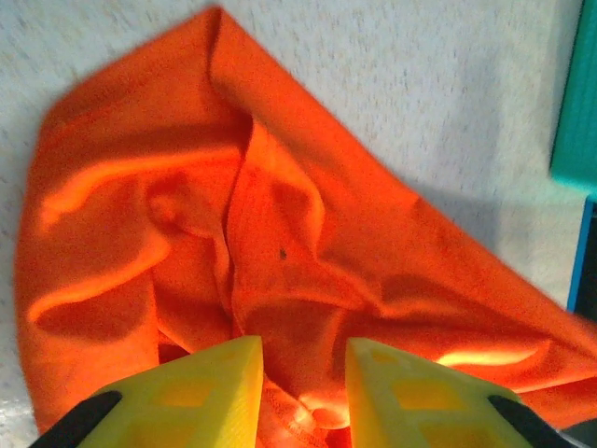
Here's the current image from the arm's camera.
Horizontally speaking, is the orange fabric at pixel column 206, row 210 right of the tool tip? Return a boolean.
False

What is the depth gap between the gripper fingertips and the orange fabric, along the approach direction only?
128 mm from the fingertips.

